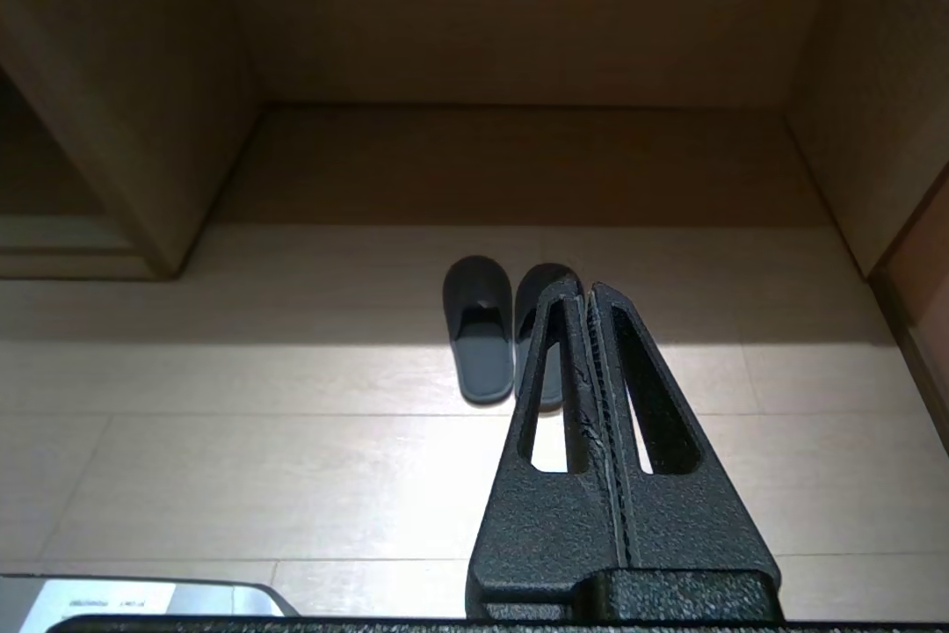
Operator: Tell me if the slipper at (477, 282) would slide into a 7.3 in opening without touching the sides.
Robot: yes
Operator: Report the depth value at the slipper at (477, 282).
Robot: about 90.8 cm
